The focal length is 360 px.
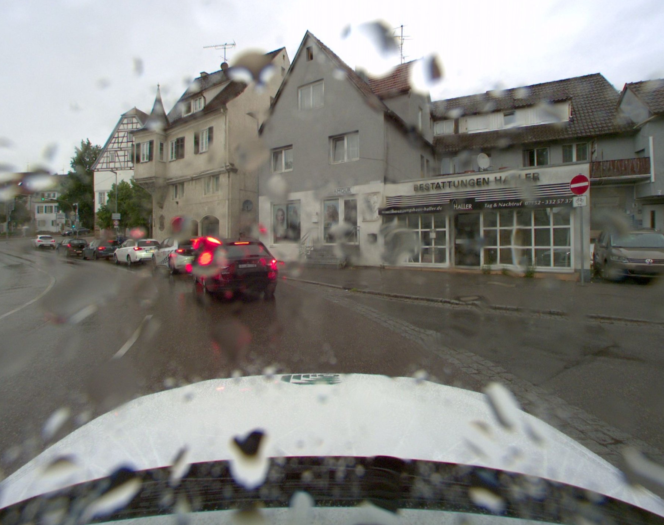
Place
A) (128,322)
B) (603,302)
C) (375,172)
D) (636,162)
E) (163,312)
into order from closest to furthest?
(128,322)
(163,312)
(603,302)
(375,172)
(636,162)

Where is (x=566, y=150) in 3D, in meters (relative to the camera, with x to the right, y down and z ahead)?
(13.62, -6.50, 21.72)

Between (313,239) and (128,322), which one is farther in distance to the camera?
(313,239)

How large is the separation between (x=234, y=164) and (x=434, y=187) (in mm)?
12611

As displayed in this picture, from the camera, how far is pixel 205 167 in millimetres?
22332

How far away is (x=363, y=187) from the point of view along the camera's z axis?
53.6ft

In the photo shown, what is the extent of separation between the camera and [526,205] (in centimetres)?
1240

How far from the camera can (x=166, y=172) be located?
25.0m

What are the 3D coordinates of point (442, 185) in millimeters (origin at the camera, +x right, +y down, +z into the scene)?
(4341, -3056, 14513)

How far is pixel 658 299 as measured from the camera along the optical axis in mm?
9227

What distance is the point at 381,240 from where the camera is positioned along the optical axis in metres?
16.0

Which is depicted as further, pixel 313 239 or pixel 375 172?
pixel 313 239

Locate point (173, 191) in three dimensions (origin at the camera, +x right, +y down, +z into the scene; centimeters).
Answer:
(-1178, -522, 2543)

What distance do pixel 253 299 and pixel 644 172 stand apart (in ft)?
71.0

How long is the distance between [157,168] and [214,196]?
19.5 ft

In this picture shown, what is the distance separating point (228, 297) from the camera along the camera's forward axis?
809 centimetres

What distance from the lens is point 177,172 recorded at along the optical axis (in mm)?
24160

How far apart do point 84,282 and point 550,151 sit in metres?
24.6

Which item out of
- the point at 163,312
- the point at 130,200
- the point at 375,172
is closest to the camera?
the point at 163,312

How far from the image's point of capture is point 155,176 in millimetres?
24400

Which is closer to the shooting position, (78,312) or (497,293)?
(78,312)

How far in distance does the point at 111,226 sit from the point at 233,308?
4019cm

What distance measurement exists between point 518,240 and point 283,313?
377 inches
